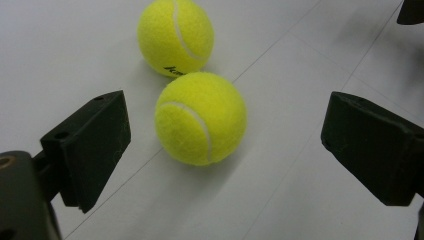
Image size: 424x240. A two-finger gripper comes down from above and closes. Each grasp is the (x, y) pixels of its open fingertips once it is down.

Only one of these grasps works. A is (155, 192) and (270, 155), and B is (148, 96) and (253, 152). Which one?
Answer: B

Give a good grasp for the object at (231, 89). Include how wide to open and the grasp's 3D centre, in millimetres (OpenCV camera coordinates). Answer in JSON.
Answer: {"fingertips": [[140, 110], [256, 137]], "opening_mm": 86, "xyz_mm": [-9, 3, 157]}

